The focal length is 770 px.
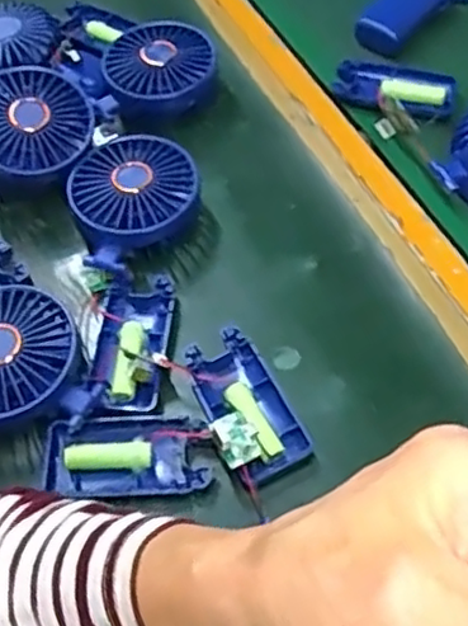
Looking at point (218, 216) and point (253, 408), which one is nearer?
point (253, 408)

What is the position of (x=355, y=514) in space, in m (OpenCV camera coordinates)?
(0.031, 0.051, 0.203)

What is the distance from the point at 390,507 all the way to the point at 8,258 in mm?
390

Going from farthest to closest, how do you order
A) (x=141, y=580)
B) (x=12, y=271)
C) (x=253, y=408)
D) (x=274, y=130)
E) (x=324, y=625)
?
1. (x=274, y=130)
2. (x=12, y=271)
3. (x=253, y=408)
4. (x=141, y=580)
5. (x=324, y=625)

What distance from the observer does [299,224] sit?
53.8 centimetres

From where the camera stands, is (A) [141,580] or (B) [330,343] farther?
(B) [330,343]

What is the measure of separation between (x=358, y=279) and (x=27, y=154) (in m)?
0.24

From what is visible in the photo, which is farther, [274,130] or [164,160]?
[274,130]

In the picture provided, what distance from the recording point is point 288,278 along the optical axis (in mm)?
515

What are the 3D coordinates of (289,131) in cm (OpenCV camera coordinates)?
(4.3, -13.9, 58.1)

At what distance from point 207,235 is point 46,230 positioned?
0.12m

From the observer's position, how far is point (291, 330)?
49.3cm

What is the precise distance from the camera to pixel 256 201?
0.56 meters

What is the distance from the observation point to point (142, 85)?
22.76 inches

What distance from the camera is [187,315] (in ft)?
1.68

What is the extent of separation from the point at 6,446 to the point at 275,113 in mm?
312

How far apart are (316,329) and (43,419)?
0.569 feet

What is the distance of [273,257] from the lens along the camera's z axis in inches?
20.76

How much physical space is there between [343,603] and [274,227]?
374 mm

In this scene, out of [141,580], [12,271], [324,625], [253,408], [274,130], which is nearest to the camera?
[324,625]

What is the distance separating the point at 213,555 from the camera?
0.23m

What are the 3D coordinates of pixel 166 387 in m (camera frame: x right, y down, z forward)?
(-0.042, 0.046, 0.491)

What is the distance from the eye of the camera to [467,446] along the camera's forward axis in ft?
0.68
